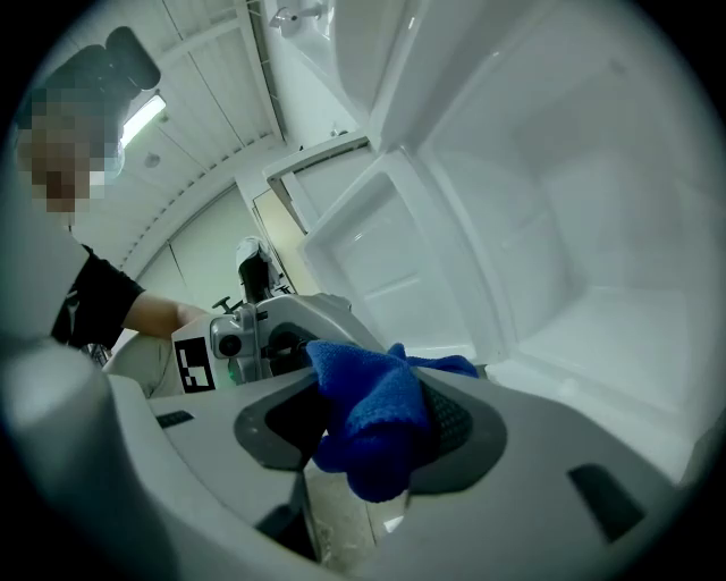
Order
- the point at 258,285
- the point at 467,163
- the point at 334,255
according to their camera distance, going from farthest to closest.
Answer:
the point at 258,285, the point at 334,255, the point at 467,163

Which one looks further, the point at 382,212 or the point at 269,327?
the point at 382,212

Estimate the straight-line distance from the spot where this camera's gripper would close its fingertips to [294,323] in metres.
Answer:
0.052

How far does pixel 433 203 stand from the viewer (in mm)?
182

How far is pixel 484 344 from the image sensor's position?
21.0cm

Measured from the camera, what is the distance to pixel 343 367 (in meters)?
0.085

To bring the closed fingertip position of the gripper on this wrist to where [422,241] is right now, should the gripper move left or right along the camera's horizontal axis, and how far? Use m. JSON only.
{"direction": "right", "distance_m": 0.089}

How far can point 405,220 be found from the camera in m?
0.237

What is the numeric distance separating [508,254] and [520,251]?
0.86 inches

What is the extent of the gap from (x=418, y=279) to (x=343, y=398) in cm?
22.3

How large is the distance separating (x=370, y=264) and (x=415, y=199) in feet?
0.512

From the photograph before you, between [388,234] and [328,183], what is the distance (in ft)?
1.793

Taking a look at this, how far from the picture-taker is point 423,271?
0.255 meters

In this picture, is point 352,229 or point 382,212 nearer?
point 382,212

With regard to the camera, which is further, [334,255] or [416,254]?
[334,255]

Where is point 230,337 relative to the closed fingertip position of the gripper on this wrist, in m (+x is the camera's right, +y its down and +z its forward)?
(-0.097, -0.013, 0.004)

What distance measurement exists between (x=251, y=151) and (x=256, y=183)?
0.819 m

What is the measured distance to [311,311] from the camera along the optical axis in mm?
112

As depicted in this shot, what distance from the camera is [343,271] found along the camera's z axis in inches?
14.83

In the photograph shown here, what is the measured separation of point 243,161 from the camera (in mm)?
2400

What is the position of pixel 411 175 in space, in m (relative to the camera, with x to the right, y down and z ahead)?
(0.056, -0.133, 0.180)

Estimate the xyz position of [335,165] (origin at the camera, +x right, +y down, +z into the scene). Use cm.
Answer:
(-12.7, -52.9, 65.1)

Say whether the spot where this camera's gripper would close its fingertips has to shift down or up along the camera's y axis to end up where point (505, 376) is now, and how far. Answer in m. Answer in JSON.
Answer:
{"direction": "down", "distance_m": 0.073}

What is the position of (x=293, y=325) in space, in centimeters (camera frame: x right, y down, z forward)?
(-5.2, 2.8, 11.8)

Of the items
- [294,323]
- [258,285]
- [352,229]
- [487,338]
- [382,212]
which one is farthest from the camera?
[258,285]

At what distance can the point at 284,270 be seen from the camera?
2.270 m

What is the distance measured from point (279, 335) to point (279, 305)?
2.4 cm
